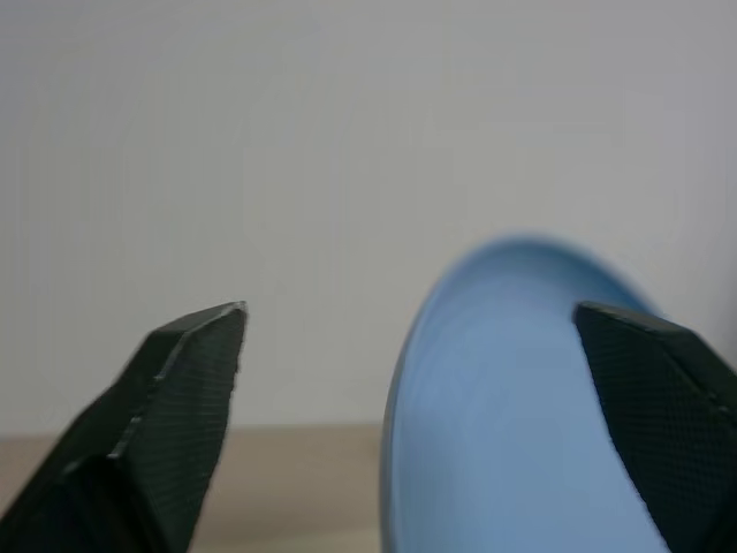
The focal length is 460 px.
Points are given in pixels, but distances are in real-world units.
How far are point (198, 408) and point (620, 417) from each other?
7.7 cm

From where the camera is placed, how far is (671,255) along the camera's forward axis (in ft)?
2.641

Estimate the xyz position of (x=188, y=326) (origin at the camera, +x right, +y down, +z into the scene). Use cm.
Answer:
(-3.1, 0.8, 7.7)

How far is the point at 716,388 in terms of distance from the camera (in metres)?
0.064

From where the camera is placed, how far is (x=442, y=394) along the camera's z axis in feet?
0.481

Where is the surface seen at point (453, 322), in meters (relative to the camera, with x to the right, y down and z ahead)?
(0.030, 0.015, 0.160)

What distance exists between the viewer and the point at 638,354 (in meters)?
0.079

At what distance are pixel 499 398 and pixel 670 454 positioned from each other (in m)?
0.087

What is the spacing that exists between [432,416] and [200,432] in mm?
82

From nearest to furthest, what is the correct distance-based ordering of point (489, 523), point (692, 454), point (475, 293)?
point (692, 454) → point (489, 523) → point (475, 293)

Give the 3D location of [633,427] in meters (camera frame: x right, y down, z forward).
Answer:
(0.047, 0.027, 0.080)

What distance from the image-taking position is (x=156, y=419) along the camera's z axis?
6.2 cm

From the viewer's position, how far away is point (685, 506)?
68 millimetres

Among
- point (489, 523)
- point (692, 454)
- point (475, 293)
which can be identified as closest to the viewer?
point (692, 454)

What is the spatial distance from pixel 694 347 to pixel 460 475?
0.278 ft

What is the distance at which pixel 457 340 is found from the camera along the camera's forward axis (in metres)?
0.158

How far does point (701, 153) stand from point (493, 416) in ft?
2.851

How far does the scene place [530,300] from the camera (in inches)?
7.07

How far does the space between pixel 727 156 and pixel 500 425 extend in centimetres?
90.9

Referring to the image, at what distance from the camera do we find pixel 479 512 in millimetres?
135

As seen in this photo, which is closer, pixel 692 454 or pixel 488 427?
pixel 692 454

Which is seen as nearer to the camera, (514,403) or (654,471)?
(654,471)

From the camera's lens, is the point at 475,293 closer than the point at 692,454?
No
